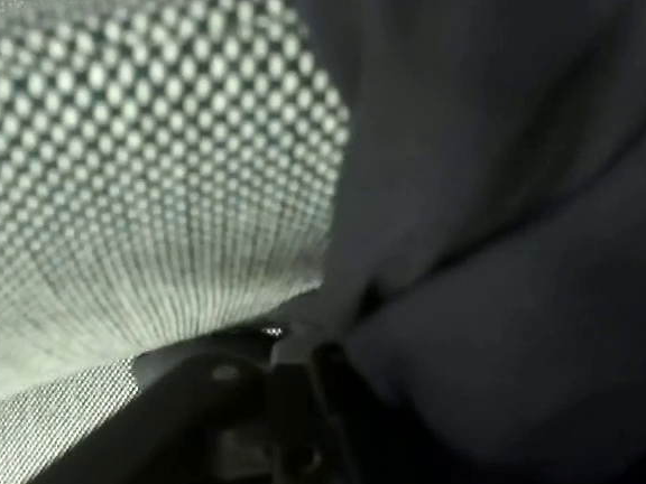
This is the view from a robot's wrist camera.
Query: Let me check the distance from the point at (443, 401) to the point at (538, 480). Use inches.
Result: 0.5in.
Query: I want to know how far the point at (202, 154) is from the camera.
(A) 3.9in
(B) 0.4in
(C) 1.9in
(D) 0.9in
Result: (A)
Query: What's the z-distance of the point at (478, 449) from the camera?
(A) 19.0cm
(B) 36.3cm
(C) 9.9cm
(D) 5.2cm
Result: (C)
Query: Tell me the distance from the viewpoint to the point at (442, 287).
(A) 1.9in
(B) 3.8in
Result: (B)
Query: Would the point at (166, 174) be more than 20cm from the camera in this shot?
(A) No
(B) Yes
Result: (A)
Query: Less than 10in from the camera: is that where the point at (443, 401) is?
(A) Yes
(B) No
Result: (A)
